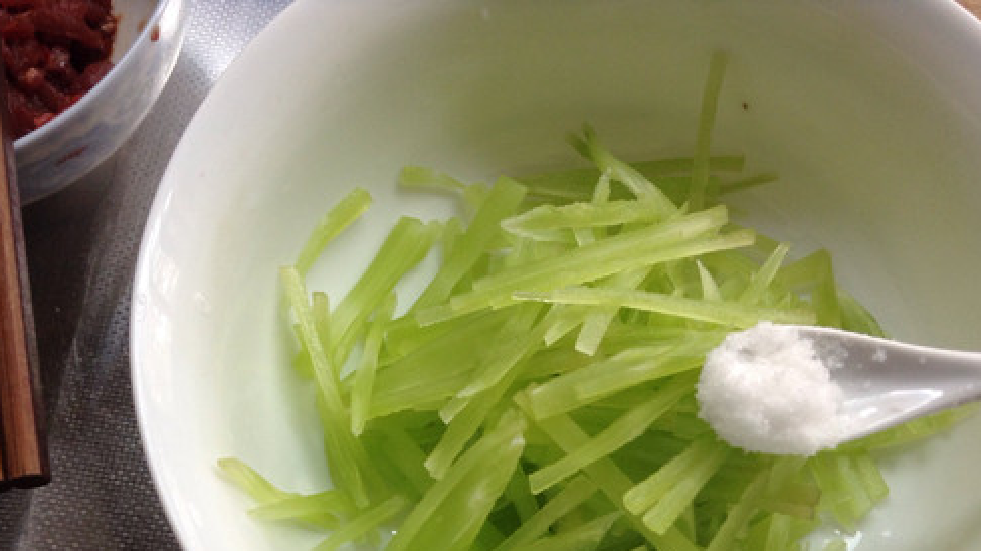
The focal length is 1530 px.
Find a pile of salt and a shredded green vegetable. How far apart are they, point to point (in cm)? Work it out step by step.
Pile of salt: at (770, 393), depth ≈ 29.4 cm
Shredded green vegetable: at (571, 431), depth ≈ 30.9 cm
Gap in the image plane ≈ 3.8 cm
Depth gap = 30.9 - 29.4 = 1.5 cm
Distance = √(gap in the image plane² + depth gap²) = √(3.8² + 1.5²) = 4.1 cm
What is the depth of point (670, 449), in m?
0.320
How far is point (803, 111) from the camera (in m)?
0.345
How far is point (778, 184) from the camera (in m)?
0.361
